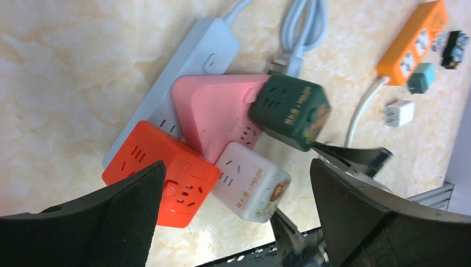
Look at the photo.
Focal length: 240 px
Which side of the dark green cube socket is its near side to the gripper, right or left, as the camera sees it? left
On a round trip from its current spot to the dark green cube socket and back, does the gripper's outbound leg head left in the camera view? no
